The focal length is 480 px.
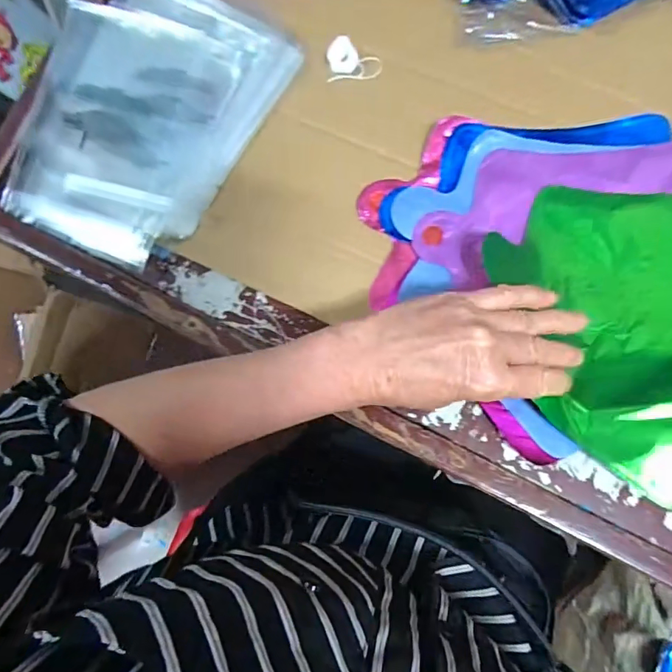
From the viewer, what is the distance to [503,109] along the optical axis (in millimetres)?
396

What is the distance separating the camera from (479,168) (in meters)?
0.385

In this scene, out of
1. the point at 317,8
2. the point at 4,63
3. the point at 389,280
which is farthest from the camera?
the point at 4,63

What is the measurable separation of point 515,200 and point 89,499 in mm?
355

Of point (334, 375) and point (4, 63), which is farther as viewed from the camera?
point (4, 63)

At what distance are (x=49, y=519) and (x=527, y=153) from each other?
1.313 feet

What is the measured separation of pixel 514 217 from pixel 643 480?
20.6cm

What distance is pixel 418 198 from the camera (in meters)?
0.381

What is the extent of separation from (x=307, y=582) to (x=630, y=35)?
46.9cm

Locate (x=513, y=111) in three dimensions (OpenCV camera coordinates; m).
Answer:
(0.139, -0.175, 0.396)

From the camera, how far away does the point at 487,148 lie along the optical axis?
38.5 cm

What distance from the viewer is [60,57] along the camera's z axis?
40.6cm

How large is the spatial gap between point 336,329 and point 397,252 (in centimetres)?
10.2

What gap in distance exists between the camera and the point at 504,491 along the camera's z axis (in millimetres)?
331

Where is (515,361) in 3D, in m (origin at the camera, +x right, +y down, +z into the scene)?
(0.110, 0.017, 0.297)

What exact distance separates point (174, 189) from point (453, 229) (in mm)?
223

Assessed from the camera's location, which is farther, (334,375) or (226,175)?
(226,175)

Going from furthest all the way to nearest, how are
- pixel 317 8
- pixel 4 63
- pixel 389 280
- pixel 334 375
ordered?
pixel 4 63 → pixel 317 8 → pixel 389 280 → pixel 334 375

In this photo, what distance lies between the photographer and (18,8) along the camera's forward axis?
37.86 inches

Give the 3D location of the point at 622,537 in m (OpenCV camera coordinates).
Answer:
(0.192, 0.136, 0.319)

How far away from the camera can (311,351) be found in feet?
0.994

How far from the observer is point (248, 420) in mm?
303

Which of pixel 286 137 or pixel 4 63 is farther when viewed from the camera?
pixel 4 63
